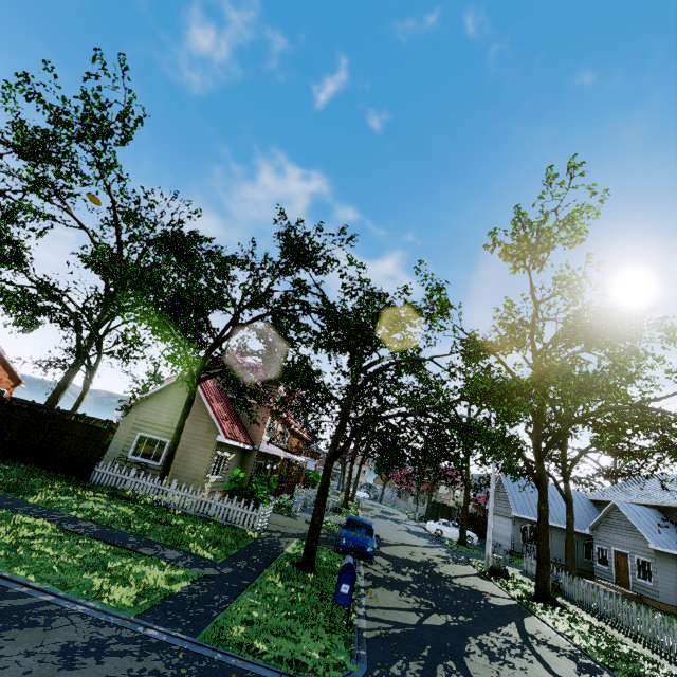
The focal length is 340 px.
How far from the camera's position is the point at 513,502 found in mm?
30031

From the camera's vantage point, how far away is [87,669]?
183 inches

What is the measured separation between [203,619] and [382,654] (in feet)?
12.3

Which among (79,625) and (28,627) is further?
(79,625)

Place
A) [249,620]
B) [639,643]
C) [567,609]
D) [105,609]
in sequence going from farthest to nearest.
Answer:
[567,609] > [639,643] > [249,620] > [105,609]

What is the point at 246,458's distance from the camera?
76.5 ft

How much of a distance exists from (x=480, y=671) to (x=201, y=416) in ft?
54.6

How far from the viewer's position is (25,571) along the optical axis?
21.6ft

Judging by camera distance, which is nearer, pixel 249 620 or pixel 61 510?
pixel 249 620

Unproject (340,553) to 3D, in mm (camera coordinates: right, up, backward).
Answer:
(66, -8928, -14039)

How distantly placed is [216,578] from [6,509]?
648cm

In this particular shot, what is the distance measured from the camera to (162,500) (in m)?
14.3

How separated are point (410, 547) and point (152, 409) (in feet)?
59.3

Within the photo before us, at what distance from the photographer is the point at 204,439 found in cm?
1905

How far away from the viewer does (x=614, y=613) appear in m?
16.0

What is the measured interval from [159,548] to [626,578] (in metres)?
29.6

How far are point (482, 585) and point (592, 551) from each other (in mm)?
19660

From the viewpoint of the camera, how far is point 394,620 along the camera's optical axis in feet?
29.7

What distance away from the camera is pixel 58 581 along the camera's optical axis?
6.68 meters

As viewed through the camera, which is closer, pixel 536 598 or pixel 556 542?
pixel 536 598

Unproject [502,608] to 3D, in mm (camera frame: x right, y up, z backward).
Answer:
(6260, -10286, -12883)

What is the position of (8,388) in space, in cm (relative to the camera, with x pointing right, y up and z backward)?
(-2972, -453, -3053)

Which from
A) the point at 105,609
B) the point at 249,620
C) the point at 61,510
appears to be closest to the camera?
the point at 105,609
